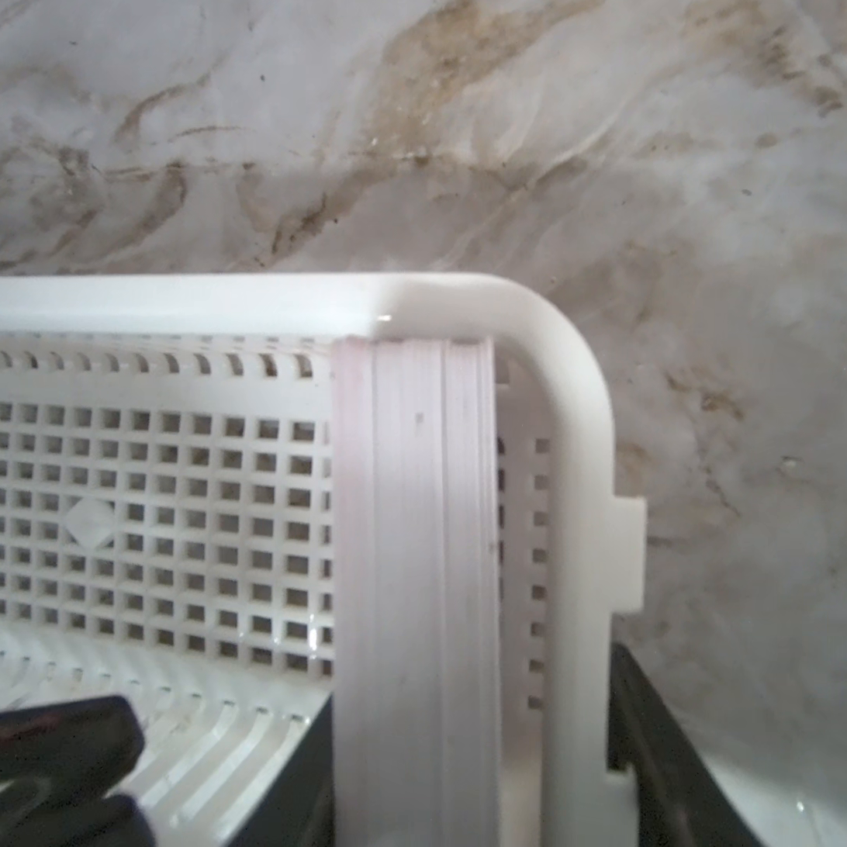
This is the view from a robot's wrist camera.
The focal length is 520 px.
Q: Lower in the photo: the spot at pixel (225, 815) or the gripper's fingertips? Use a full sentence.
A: In the photo, the spot at pixel (225, 815) appears lower than the gripper's fingertips.
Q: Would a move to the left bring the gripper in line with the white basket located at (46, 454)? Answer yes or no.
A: yes
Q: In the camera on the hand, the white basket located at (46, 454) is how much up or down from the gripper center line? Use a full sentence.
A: The end-effector-frame vertical offset from the gripper line to the white basket located at (46, 454) comes out to 1.0 centimeters up.
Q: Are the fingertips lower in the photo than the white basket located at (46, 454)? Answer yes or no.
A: Yes.
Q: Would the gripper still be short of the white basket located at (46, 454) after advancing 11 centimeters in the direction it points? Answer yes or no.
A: no
